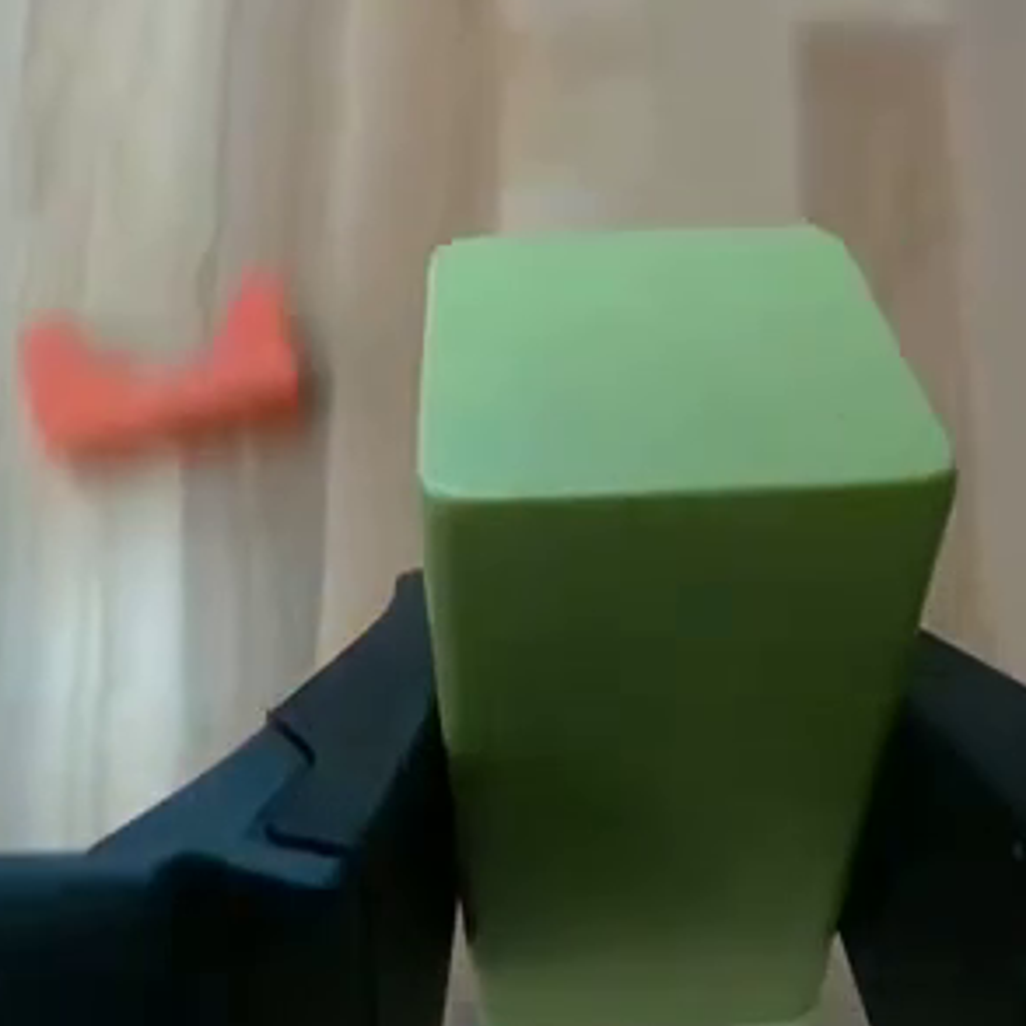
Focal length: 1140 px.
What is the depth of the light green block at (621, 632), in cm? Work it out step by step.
True size ≈ 3.1 cm
Edge pixels: (434, 640), (914, 622)
Size in pixels = sqrt((914 - 434)^2 + (640 - 622)^2) = 480 px
Distance = focal length * true size / size in pixels = 1140 * 3.1 / 480 = 7.4 cm
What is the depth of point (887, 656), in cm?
7.4
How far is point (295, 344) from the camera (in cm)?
29.7
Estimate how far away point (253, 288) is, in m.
0.269
